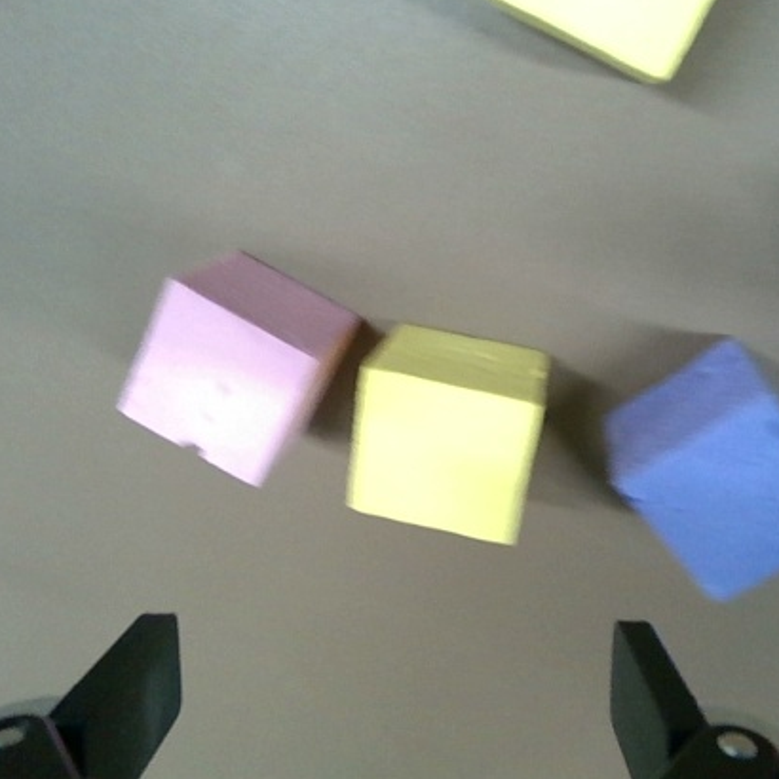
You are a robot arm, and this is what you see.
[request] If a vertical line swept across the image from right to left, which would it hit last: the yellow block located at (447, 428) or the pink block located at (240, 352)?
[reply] the pink block
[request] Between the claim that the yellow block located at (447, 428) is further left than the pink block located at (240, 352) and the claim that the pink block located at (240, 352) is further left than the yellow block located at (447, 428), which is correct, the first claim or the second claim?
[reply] the second claim
